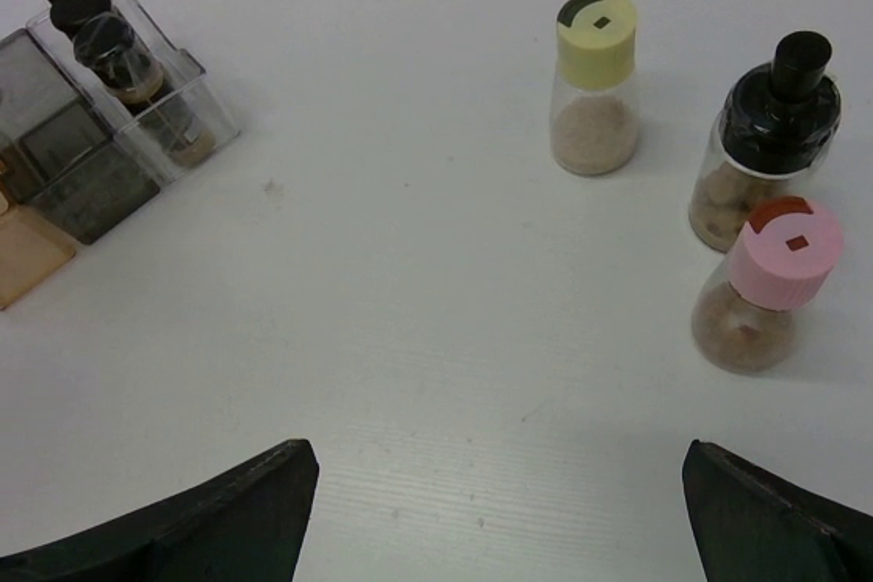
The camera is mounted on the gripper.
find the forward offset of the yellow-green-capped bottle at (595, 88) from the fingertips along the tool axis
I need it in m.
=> I'd say 0.288 meters.
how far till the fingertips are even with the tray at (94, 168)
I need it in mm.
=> Estimated 308 millimeters.
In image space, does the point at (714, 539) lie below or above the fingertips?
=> The point at (714, 539) appears below the fingertips in the picture.
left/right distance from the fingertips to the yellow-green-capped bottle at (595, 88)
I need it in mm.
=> Best guess: 58 millimeters to the right.
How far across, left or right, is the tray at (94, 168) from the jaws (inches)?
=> Looks like 11.3 inches to the left.
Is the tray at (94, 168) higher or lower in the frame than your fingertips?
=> In the frame, the tray at (94, 168) appears higher than the fingertips.
